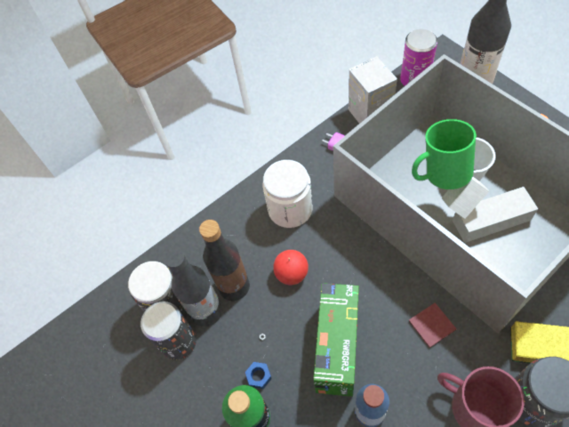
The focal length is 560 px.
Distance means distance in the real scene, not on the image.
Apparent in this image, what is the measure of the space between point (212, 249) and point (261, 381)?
245 millimetres

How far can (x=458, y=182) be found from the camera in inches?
38.04

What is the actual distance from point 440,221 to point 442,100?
26.1 centimetres

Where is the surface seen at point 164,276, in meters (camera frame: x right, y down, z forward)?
(-0.203, 0.107, 0.953)

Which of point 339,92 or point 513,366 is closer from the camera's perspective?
point 513,366

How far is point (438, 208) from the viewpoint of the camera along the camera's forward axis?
110.0cm

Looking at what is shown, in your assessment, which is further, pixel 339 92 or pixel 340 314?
pixel 339 92

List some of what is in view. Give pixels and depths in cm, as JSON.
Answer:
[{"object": "can", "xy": [168, 330], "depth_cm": 89.9}, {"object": "bottle", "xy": [245, 407], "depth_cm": 81.6}, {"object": "nut", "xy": [254, 368], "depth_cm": 96.3}, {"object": "tile", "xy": [432, 325], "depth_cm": 98.2}]

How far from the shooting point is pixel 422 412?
91.9cm

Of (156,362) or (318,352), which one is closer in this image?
(318,352)

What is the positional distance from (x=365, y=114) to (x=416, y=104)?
106 millimetres

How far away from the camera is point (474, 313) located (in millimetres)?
992

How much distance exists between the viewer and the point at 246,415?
83.3 cm

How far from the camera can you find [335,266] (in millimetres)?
1061

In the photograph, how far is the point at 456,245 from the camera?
0.88 metres

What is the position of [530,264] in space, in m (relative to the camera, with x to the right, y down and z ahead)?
(0.450, 0.094, 1.026)

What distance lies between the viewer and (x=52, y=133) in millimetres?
2157

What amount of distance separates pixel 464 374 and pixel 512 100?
0.49m
